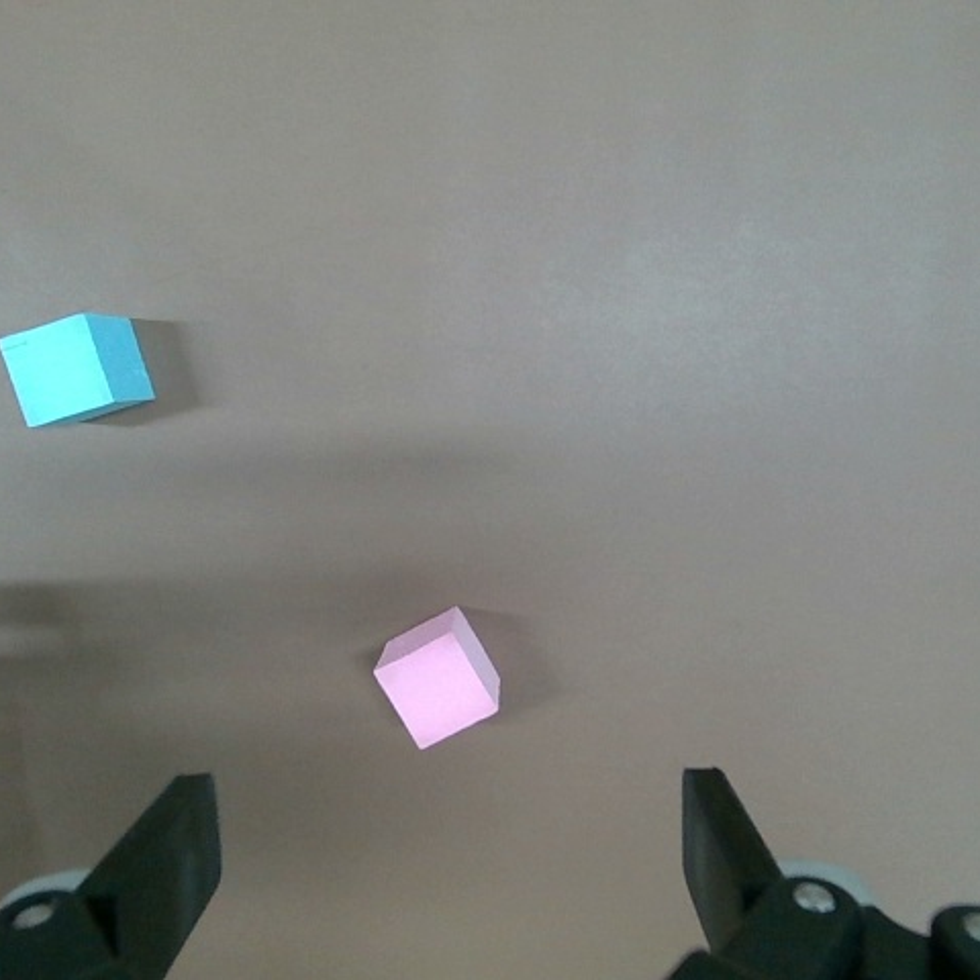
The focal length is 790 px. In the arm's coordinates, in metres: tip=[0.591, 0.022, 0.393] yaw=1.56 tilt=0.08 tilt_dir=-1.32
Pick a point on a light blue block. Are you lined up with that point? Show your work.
Light blue block: at (76, 368)
Spot straight below the gripper: (525, 501)
Gap right in the picture ≈ -0.281 m
Gap up in the picture ≈ 0.095 m
Picture right, in the arm's axes = (cos(yaw), sin(yaw)) = (cos(1.56), sin(1.56)) = (0.011, 1.000)
Picture up, in the arm's axes = (-sin(yaw), cos(yaw)) = (-1.000, 0.011)
Move = gap right * picture right + gap up * picture up = -0.281 * (0.011, 1.000) + 0.095 * (-1.000, 0.011) = (-0.098, -0.280) m
New position = tip + move = (0.591, 0.022) + (-0.098, -0.280) = (0.493, -0.258) m
Distance to move = sqrt((-0.098)^2 + (-0.280)^2) = 0.297 m
Lined up (within 0.02 m)? 0.297 >= 0.02, so no
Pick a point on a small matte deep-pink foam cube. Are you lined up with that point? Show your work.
Small matte deep-pink foam cube: at (439, 678)
Spot straight below the gripper: (525, 501)
Gap right in the picture ≈ -0.053 m
Gap up in the picture ≈ -0.105 m
Picture right, in the arm's axes = (cos(yaw), sin(yaw)) = (cos(1.56), sin(1.56)) = (0.011, 1.000)
Picture up, in the arm's axes = (-sin(yaw), cos(yaw)) = (-1.000, 0.011)
Move = gap right * picture right + gap up * picture up = -0.053 * (0.011, 1.000) + (-0.105) * (-1.000, 0.011) = (0.104, -0.054) m
New position = tip + move = (0.591, 0.022) + (0.104, -0.054) = (0.695, -0.032) m
Distance to move = sqrt(0.104^2 + (-0.054)^2) = 0.117 m
Lined up (within 0.02 m)? 0.117 >= 0.02, so no
